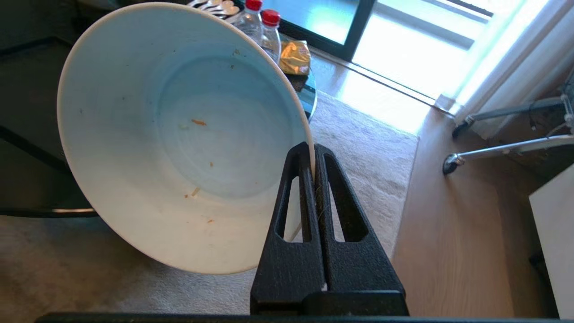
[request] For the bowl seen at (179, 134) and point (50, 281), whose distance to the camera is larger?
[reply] point (50, 281)
